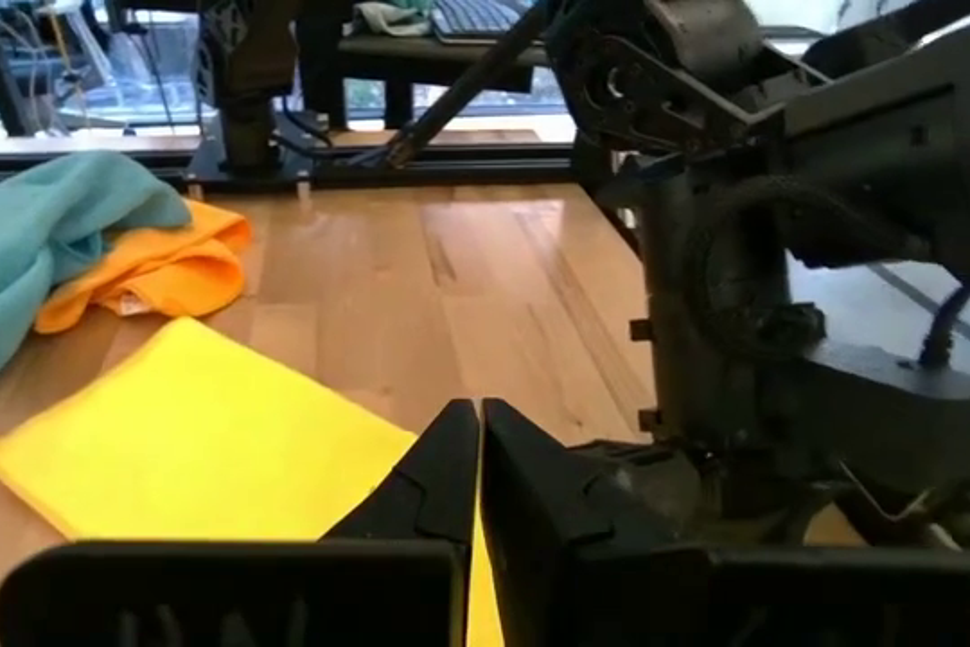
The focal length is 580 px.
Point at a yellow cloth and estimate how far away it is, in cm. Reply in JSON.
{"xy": [202, 448], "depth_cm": 33.1}
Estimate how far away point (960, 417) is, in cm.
16.4
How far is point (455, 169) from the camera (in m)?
0.630
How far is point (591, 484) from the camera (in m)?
0.071
